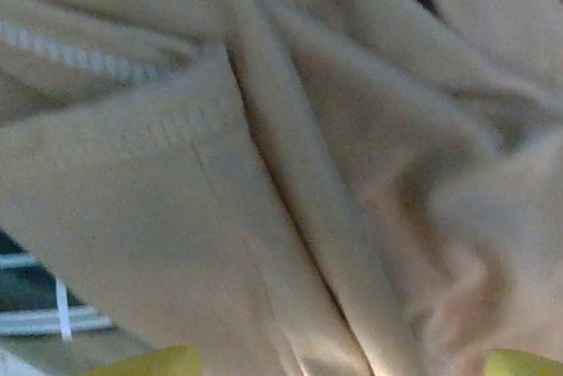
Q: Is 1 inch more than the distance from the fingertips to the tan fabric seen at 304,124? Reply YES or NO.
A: NO
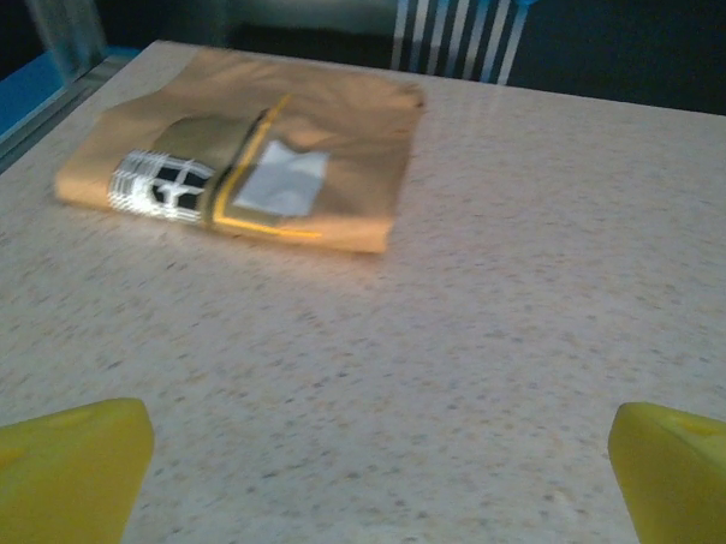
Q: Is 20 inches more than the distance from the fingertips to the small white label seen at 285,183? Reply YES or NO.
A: YES
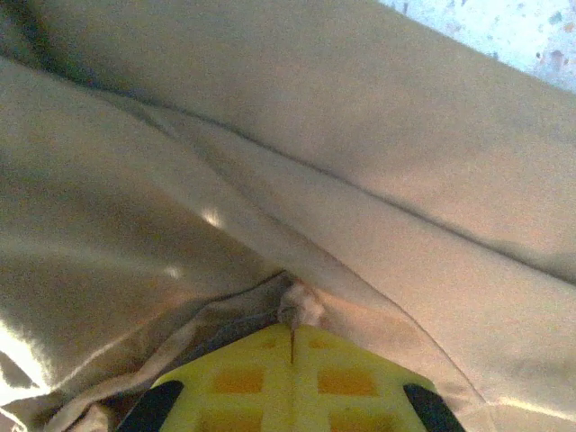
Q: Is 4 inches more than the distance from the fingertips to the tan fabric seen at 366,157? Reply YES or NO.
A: YES
